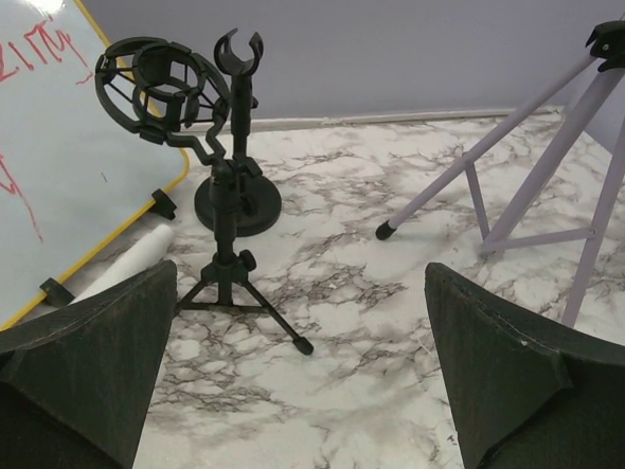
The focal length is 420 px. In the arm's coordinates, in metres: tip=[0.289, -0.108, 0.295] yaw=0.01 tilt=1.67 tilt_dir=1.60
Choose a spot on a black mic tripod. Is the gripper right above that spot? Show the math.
Black mic tripod: pixel (142, 64)
Where the gripper would land: below the image
Offset right in the image: about -0.119 m
Offset up in the image: about 0.197 m
Image right, in the arm's axes = (cos(yaw), sin(yaw)) = (cos(0.01), sin(0.01)) = (1.000, 0.010)
Image up, in the arm's axes = (-sin(yaw), cos(yaw)) = (-0.010, 1.000)
Move = offset right * image right + offset up * image up = -0.119 * (1.000, 0.010) + 0.197 * (-0.010, 1.000) = (-0.121, 0.196) m
Goal = tip + move = (0.289, -0.108) + (-0.121, 0.196) = (0.168, 0.088) m
Distance to move = sqrt((-0.121)^2 + 0.196^2) = 0.230 m
Lined up (within 0.02 m)? 0.230 >= 0.02, so no
